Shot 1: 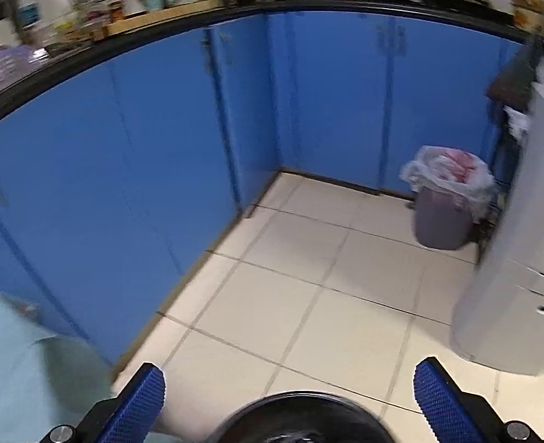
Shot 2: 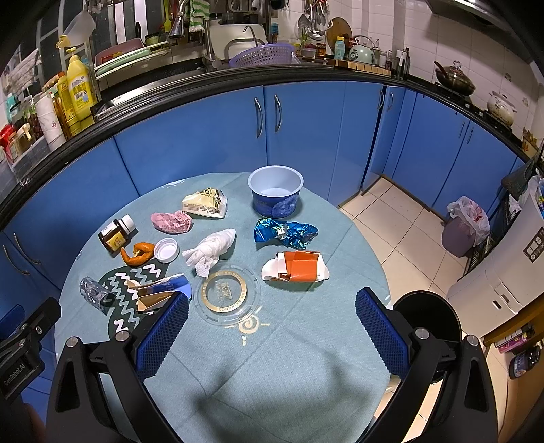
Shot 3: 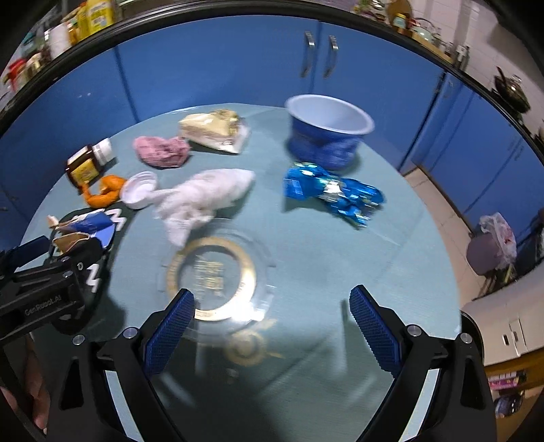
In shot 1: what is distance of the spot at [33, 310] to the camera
0.399m
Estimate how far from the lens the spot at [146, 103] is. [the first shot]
0.762m
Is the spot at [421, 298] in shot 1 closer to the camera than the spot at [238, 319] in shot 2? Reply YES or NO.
NO
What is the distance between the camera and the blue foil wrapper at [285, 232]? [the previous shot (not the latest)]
0.282m
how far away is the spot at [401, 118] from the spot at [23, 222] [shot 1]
1.181m
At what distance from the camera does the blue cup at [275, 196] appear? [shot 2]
0.294m
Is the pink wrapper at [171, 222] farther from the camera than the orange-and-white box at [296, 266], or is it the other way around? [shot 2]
the pink wrapper
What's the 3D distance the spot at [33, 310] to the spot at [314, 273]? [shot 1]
0.848m
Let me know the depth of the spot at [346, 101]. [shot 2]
0.658m
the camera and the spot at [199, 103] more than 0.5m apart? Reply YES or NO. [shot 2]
NO
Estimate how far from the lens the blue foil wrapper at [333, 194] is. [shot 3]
0.153m
